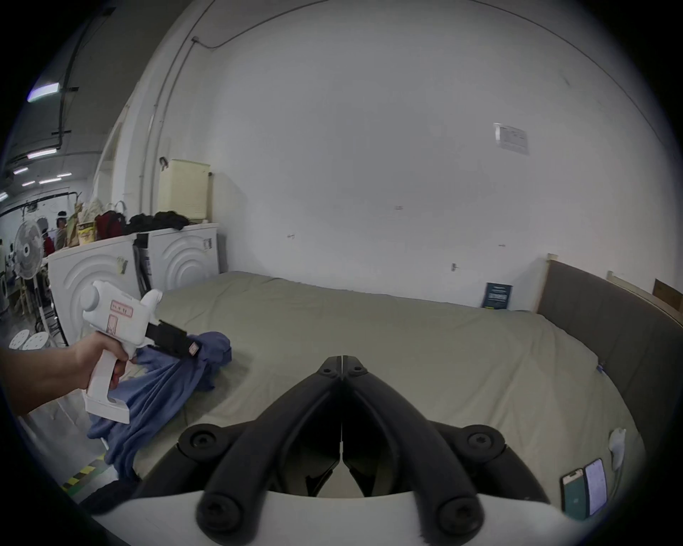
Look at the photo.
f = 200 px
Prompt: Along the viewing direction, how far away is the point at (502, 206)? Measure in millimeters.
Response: 832 millimeters

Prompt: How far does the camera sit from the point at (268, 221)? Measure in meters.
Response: 1.285 meters

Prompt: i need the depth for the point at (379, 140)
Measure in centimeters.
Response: 96.1 centimeters

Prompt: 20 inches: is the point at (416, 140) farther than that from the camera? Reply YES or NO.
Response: YES

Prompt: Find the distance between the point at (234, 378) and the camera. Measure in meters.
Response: 0.409 meters

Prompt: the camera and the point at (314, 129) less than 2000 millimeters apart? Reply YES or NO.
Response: YES

